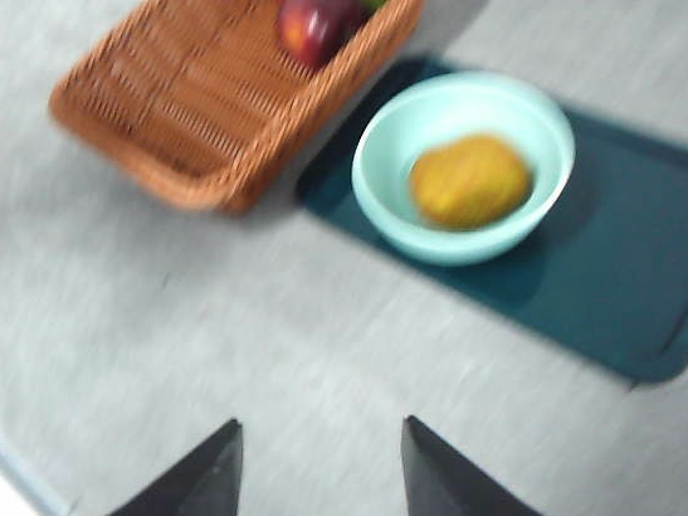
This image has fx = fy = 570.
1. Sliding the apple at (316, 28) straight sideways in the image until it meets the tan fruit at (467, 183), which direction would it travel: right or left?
right
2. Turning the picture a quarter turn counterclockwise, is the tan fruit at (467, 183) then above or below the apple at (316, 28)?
above
